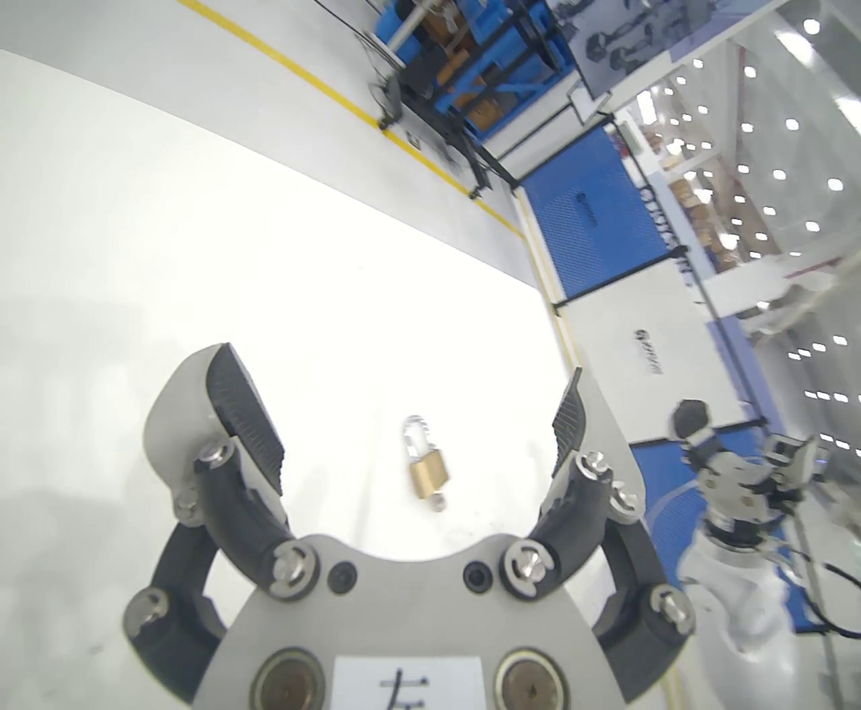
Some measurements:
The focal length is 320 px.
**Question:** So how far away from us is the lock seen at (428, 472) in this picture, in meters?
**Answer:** 0.311 m

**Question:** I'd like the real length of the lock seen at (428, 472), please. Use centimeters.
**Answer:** 9.8 cm

